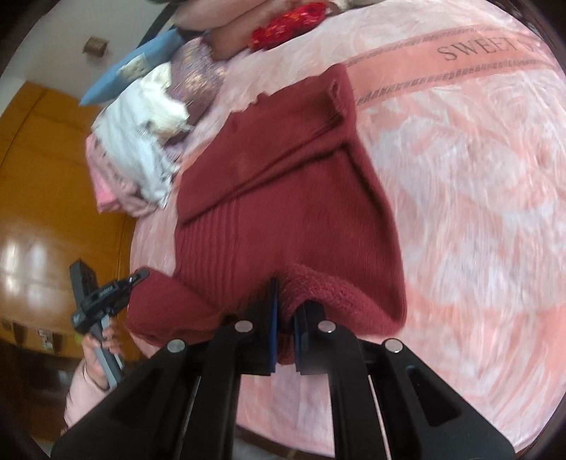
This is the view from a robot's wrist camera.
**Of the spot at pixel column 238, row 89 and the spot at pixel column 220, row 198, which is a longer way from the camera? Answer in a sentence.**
The spot at pixel column 238, row 89 lies farther out.

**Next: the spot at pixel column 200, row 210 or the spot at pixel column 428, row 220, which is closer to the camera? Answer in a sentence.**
The nearer one is the spot at pixel column 428, row 220.

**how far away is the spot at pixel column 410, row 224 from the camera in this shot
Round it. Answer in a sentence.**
I'd say 0.19 m.

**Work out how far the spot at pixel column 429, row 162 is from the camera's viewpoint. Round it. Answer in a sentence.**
I'd say 0.19 m.

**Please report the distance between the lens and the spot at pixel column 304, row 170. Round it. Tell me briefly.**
Roughly 0.29 m.

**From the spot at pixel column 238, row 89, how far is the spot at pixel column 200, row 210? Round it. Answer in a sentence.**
They're about 0.38 m apart.

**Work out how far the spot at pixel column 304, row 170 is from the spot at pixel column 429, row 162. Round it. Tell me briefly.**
Straight line: 0.16 m.

